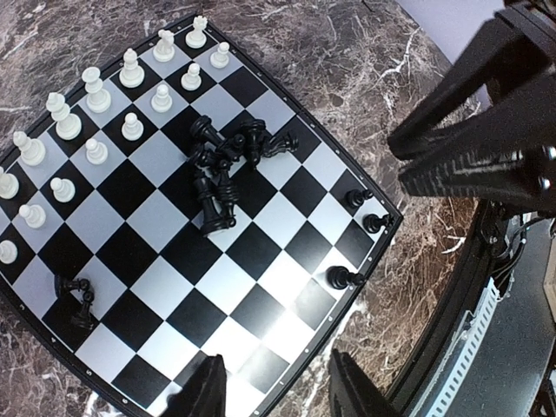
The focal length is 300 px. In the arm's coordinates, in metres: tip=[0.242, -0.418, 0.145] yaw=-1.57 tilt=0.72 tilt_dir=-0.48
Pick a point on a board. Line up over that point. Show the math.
Board: pixel (241, 293)
Spot straight below the gripper: (215, 320)
Error right in the image ≈ 0.019 m
Error up in the image ≈ 0.019 m
Image right, in the arm's axes = (cos(yaw), sin(yaw)) = (cos(-1.57), sin(-1.57)) = (0.001, -1.000)
Image up, in the arm's axes = (-sin(yaw), cos(yaw)) = (1.000, 0.001)
Move = error right * image right + error up * image up = 0.019 * (0.001, -1.000) + 0.019 * (1.000, 0.001) = (0.019, -0.019) m
Target = tip + move = (0.242, -0.418) + (0.019, -0.019) = (0.261, -0.437) m
Distance to move = sqrt(0.019^2 + (-0.019)^2) = 0.027 m
Already lined up (within 0.02 m)? 0.027 >= 0.02, so no
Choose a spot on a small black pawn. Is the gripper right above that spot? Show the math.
Small black pawn: pixel (339, 277)
Spot straight below the gripper: (215, 320)
Error right in the image ≈ 0.093 m
Error up in the image ≈ 0.028 m
Image right, in the arm's axes = (cos(yaw), sin(yaw)) = (cos(-1.57), sin(-1.57)) = (0.001, -1.000)
Image up, in the arm's axes = (-sin(yaw), cos(yaw)) = (1.000, 0.001)
Move = error right * image right + error up * image up = 0.093 * (0.001, -1.000) + 0.028 * (1.000, 0.001) = (0.028, -0.093) m
Target = tip + move = (0.242, -0.418) + (0.028, -0.093) = (0.270, -0.511) m
Distance to move = sqrt(0.028^2 + (-0.093)^2) = 0.097 m
Lined up (within 0.02 m)? 0.097 >= 0.02, so no
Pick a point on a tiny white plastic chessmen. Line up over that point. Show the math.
Tiny white plastic chessmen: pixel (33, 151)
Spot straight below the gripper: (215, 320)
Error right in the image ≈ -0.137 m
Error up in the image ≈ 0.108 m
Image right, in the arm's axes = (cos(yaw), sin(yaw)) = (cos(-1.57), sin(-1.57)) = (0.001, -1.000)
Image up, in the arm's axes = (-sin(yaw), cos(yaw)) = (1.000, 0.001)
Move = error right * image right + error up * image up = -0.137 * (0.001, -1.000) + 0.108 * (1.000, 0.001) = (0.108, 0.137) m
Target = tip + move = (0.242, -0.418) + (0.108, 0.137) = (0.350, -0.281) m
Distance to move = sqrt(0.108^2 + 0.137^2) = 0.174 m
Already lined up (within 0.02 m)? 0.174 >= 0.02, so no
